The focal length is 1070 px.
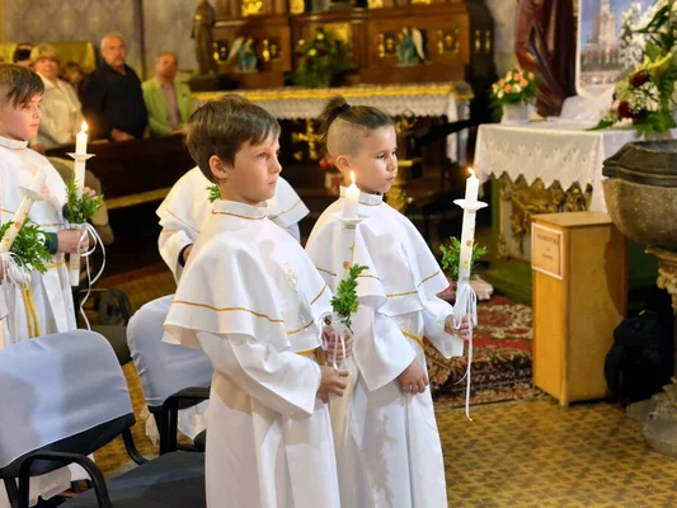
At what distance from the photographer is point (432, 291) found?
3.21 metres

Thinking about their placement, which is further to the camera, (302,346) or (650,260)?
(650,260)

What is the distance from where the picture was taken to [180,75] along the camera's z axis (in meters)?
13.2

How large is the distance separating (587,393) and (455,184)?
15.9 ft

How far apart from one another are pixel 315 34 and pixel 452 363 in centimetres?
604

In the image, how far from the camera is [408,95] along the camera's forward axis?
9.85 m

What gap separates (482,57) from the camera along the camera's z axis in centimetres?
1041

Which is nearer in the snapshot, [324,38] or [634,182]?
[634,182]

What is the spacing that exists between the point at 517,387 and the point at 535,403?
0.23 meters

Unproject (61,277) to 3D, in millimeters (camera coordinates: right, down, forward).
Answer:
(-1108, 94, 4295)

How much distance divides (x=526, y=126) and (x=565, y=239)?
190 cm

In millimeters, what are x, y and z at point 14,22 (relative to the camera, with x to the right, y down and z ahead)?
(-4448, -3184, 14751)

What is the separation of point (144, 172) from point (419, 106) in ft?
8.47

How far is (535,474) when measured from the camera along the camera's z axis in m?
4.40

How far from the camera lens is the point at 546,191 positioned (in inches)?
265

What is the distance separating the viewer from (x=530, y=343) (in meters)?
5.92

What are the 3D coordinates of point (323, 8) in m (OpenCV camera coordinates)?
(-0.17, -2.69, 11.71)

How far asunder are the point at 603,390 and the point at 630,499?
120 centimetres

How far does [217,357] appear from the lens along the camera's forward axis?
99.8 inches

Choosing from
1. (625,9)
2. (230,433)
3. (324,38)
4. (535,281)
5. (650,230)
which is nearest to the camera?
(230,433)

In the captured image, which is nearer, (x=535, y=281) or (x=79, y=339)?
(x=79, y=339)

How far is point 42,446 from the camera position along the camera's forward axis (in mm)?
2949

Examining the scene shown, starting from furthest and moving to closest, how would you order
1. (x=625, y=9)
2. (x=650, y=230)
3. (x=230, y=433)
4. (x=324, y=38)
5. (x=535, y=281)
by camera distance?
(x=324, y=38) → (x=625, y=9) → (x=535, y=281) → (x=650, y=230) → (x=230, y=433)
